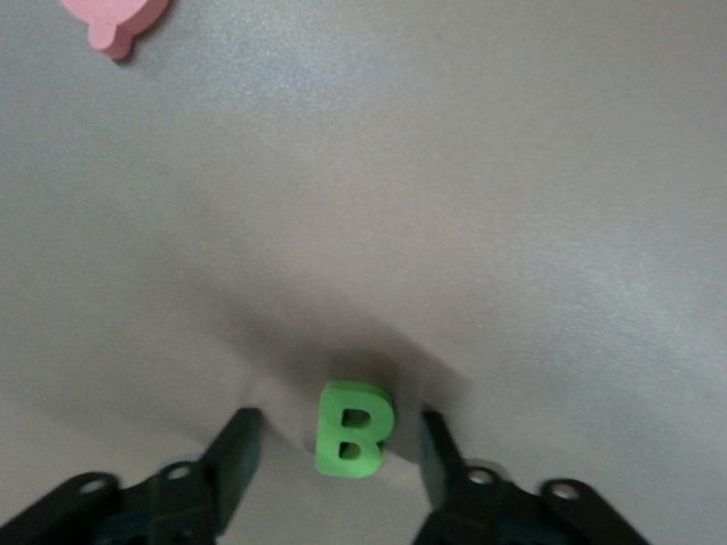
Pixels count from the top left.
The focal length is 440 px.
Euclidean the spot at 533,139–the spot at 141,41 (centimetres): 12.2
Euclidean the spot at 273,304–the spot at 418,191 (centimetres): 5.9
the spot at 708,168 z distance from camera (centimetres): 13.3
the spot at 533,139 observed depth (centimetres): 13.3
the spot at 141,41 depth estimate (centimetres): 13.1
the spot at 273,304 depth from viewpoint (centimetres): 14.5
